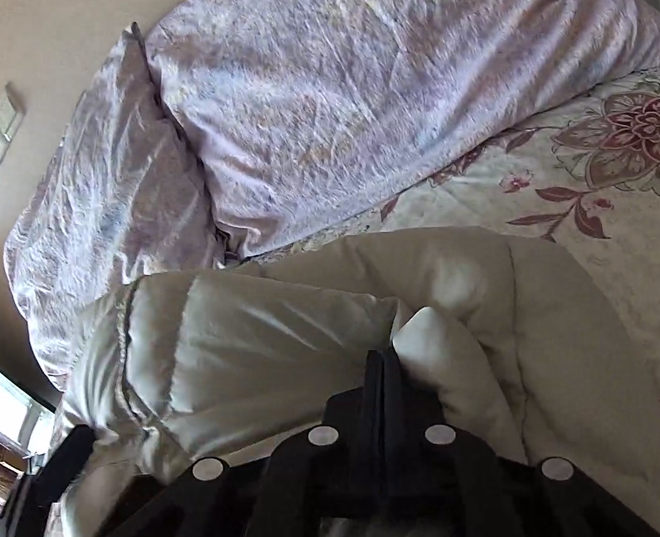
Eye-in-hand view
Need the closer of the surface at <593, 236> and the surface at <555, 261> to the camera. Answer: The surface at <555, 261>
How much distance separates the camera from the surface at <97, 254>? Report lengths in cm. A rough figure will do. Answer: 47 centimetres
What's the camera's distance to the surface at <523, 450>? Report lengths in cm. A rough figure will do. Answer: 8 centimetres
